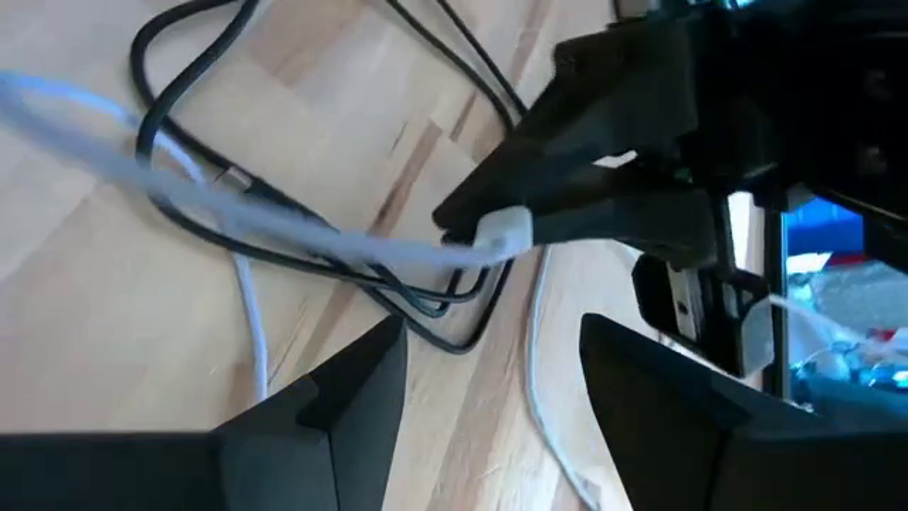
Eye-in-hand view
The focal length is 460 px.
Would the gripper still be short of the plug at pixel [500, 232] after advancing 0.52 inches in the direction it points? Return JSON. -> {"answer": true}
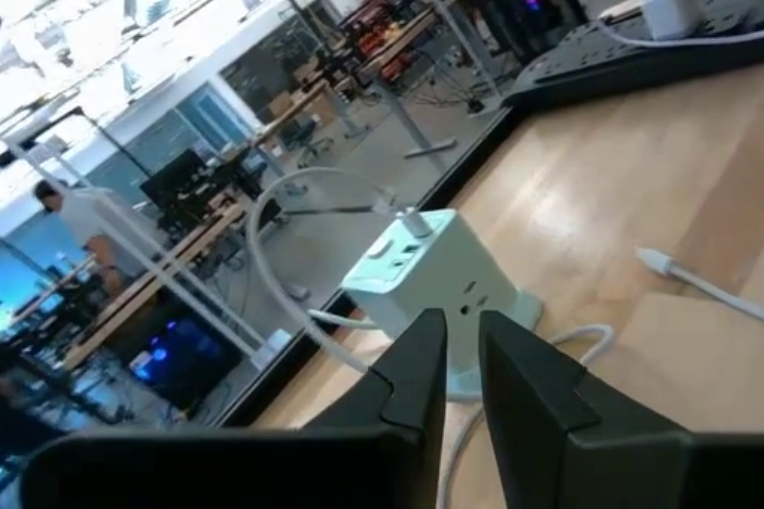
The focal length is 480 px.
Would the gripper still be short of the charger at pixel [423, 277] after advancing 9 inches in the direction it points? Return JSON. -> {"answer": false}
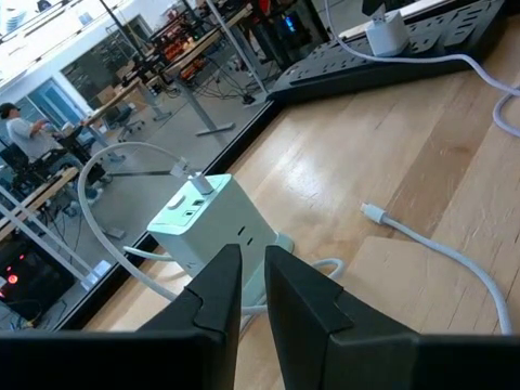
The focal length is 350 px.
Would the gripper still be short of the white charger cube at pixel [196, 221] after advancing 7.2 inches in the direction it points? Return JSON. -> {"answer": false}
